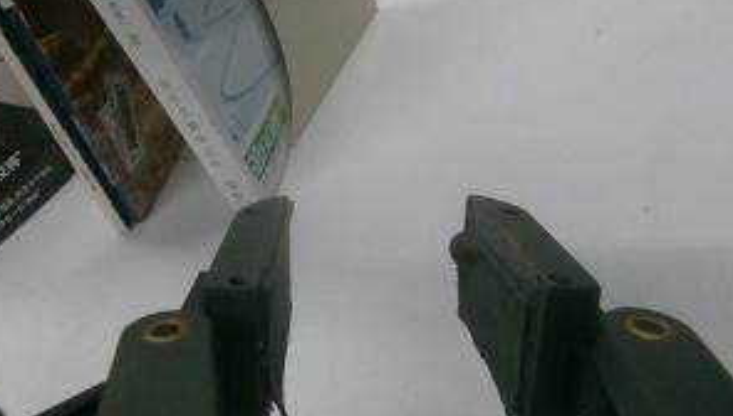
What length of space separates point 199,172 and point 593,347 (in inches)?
9.56

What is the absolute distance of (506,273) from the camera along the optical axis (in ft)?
0.265

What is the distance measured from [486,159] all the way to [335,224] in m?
0.063

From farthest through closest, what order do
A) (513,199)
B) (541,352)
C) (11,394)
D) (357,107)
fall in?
(357,107) → (11,394) → (513,199) → (541,352)

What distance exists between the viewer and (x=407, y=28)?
1.016ft

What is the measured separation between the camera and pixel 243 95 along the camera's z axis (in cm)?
22.4

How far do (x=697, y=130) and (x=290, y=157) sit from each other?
162 millimetres

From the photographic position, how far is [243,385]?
0.075 metres

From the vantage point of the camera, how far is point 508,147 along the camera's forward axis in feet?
0.681

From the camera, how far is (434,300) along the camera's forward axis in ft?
0.555

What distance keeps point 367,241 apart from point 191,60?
3.68 inches

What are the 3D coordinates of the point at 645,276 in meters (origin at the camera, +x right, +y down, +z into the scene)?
(0.075, 0.018, 0.151)

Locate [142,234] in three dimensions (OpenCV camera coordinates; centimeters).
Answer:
(-11.1, 1.3, 25.9)

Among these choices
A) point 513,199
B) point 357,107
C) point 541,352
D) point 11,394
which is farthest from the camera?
point 357,107

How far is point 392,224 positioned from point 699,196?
9.5 centimetres

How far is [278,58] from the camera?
25.3 centimetres

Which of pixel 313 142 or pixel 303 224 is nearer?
pixel 303 224

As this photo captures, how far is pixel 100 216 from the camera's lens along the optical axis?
28.7cm

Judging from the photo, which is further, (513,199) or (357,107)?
(357,107)

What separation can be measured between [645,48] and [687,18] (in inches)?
0.89

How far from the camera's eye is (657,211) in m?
0.164

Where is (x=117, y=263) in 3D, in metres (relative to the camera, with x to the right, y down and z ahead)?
(-0.119, 0.027, 0.248)
